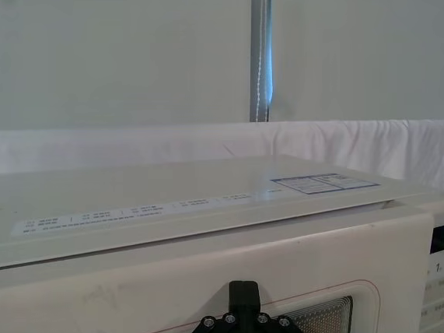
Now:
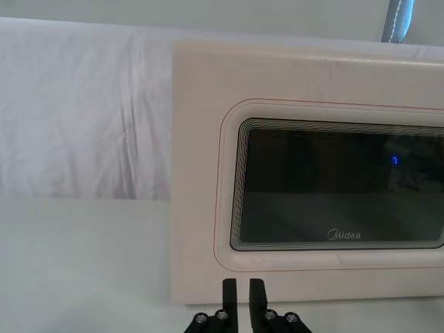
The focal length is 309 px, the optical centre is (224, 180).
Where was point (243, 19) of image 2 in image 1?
[100, 96]
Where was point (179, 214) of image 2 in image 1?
out of view
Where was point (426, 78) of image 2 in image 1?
[262, 263]
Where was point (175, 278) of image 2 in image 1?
out of view
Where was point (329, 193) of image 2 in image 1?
out of view
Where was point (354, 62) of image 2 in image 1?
[152, 275]
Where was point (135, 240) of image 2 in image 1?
out of view
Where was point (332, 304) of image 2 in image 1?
out of view
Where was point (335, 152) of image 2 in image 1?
out of view
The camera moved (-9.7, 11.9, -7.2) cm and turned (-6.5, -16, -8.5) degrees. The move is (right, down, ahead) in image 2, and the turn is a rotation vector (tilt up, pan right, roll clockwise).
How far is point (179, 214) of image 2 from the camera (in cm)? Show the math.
Match in image 1: out of view, so can't triangulate
Depth ≈ 26.4 cm
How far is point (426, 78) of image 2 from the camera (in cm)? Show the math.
Match in image 1: (262, 263)
Lens distortion: small
With the camera's turn undone = (262, 263) rotated by (6.5, 16, 8.5) degrees = (342, 242)
Shift in y = 242 - 78 = 164 px
Pixels from centre = 242 - 180 = 62 px
Depth = (focal length * move down - pixels from centre * move ahead) / shift = (309 * 11.9 - 62 * (-7.2)) / 164 = (3677.1 - (-446.4)) / 164 = 4123.5 / 164 = 25.1 cm
